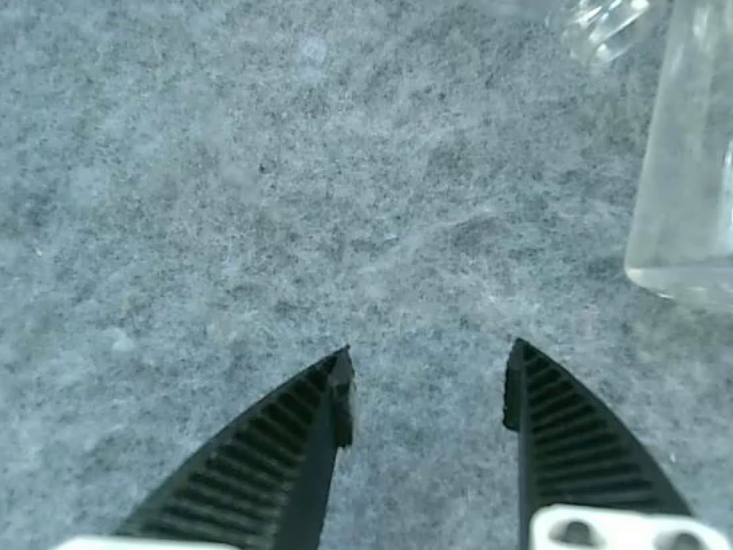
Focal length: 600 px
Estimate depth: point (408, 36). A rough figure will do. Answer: 144 mm
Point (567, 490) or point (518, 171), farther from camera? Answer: point (518, 171)
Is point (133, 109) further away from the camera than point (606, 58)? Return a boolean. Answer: true
